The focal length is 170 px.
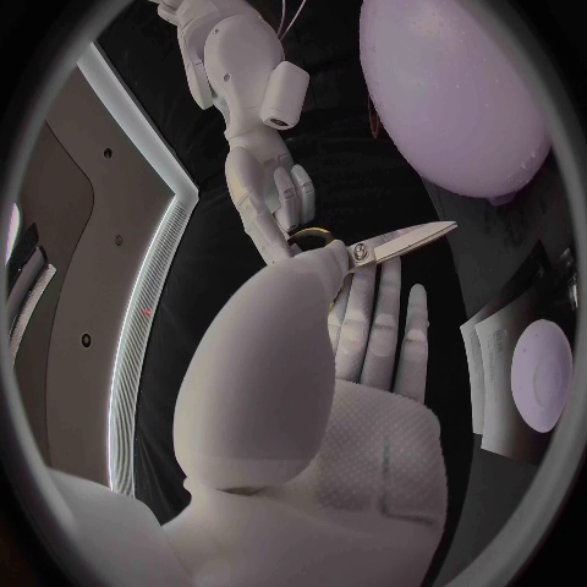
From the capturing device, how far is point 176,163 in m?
1.087

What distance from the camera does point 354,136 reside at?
33.38 inches

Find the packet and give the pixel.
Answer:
[492, 352]

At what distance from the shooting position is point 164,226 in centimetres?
109.2

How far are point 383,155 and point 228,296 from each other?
1035mm

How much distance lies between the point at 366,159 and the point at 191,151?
4.536 ft

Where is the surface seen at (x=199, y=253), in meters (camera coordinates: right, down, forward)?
(-0.665, -0.224, 1.037)

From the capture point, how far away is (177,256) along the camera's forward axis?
117.5cm

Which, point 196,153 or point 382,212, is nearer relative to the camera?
point 382,212

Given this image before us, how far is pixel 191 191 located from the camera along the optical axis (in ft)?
4.266

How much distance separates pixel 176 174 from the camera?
3.664 feet

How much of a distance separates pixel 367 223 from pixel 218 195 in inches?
48.56

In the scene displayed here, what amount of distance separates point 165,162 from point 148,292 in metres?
0.898

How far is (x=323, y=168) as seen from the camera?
0.833 meters

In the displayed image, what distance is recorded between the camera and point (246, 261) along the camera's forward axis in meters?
0.829

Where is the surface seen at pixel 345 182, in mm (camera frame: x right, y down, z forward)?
(256, -447, 740)

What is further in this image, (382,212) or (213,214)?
(213,214)

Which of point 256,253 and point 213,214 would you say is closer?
point 256,253
